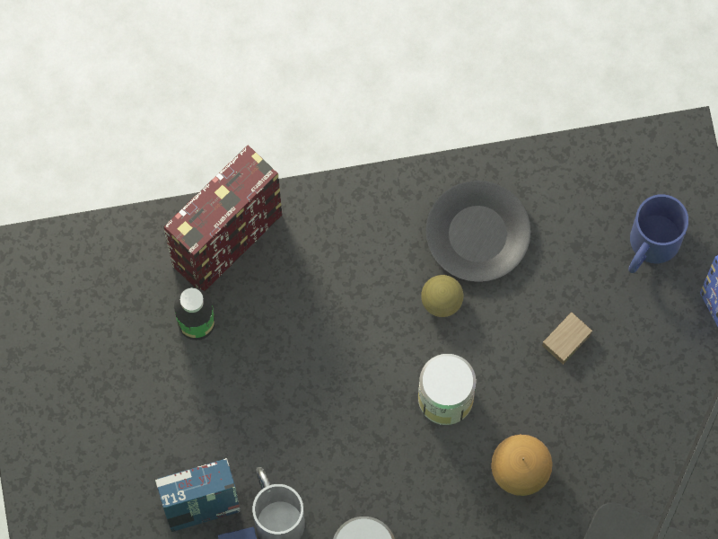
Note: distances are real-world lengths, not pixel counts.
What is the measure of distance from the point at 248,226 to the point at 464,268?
0.998ft

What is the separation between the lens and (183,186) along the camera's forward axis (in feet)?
16.665

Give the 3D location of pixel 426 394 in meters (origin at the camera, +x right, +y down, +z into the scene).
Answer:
(0.088, 0.163, 4.141)

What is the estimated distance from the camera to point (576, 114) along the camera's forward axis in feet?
16.762

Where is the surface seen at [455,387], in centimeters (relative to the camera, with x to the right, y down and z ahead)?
(12.6, 15.4, 414.3)

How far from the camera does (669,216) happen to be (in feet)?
14.102

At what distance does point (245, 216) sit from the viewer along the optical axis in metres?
4.151

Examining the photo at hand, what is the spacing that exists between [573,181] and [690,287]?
21.6cm

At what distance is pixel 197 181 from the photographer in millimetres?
5081

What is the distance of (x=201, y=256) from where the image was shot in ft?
13.534

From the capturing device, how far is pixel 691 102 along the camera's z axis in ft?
16.778

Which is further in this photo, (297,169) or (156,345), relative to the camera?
(297,169)

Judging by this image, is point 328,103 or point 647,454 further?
point 328,103

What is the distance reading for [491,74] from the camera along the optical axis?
201.83 inches

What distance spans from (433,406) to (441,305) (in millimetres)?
155

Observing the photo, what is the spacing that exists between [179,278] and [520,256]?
1.519 feet
